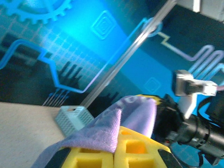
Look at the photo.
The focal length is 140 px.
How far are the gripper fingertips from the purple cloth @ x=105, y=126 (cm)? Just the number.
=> 2.7
